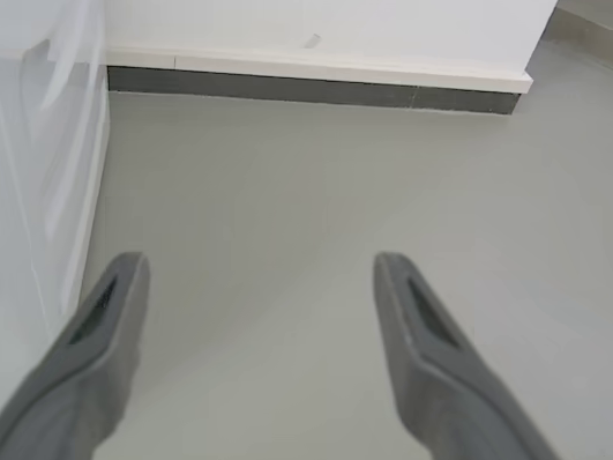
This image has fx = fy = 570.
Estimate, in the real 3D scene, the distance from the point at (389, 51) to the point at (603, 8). ~25.8 inches
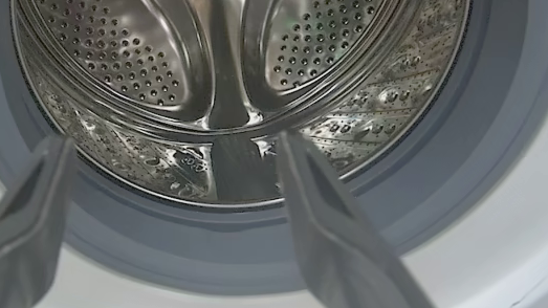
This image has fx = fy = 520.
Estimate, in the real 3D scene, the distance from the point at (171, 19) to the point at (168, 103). ~4.8 inches
